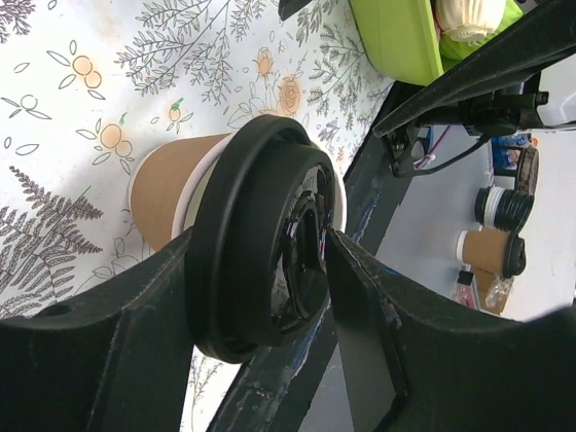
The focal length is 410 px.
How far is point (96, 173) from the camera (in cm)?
20.6
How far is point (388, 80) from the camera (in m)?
0.46
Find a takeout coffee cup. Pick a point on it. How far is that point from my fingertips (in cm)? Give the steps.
Where the fingertips would meet: pixel (265, 237), depth ~ 14.9 cm
Takeout coffee cup: pixel (494, 251), depth ~ 73.3 cm
Forward = object depth - fingertip depth = 73.3 - 14.9 = 58.4 cm
Right of the fingertips ~ 41.3 cm
Down from the fingertips ~ 9.7 cm
Total distance = sqrt(forward**2 + right**2 + down**2) = sqrt(58.4**2 + 41.3**2 + 9.7**2) = 72.2 cm
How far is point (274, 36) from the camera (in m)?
0.30
